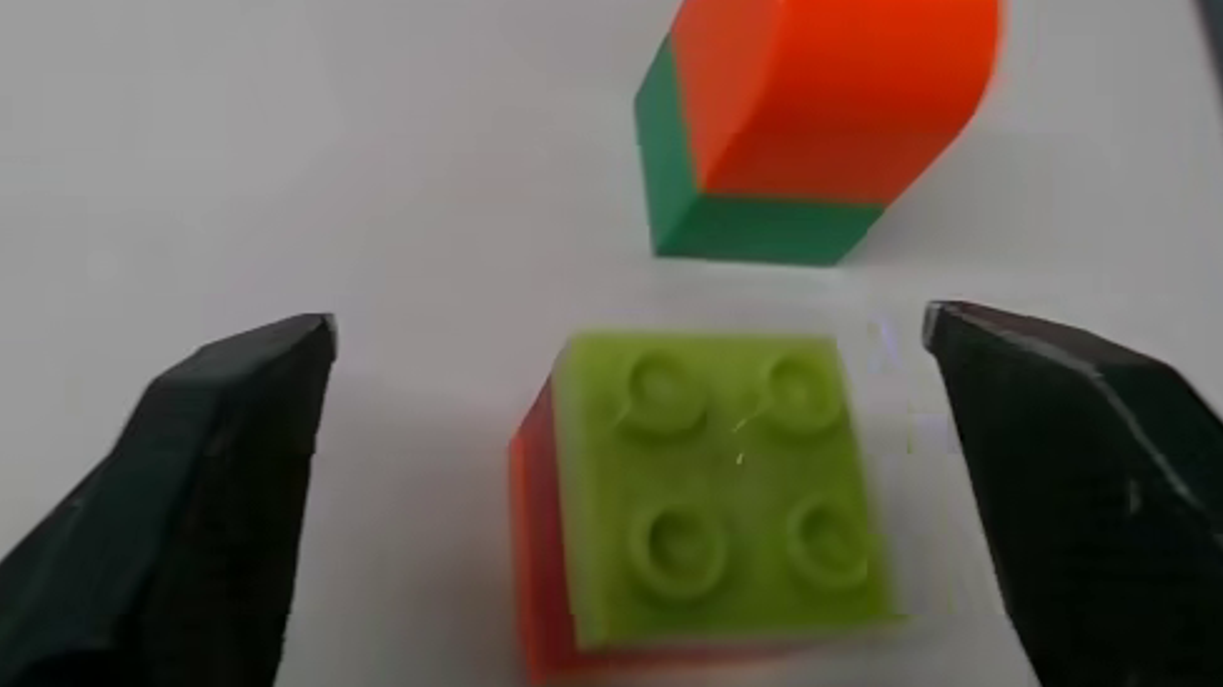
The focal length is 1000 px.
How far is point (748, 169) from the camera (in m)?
0.14
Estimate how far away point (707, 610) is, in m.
0.10
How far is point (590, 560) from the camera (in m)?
0.10
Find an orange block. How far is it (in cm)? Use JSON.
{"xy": [833, 41], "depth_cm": 12.7}
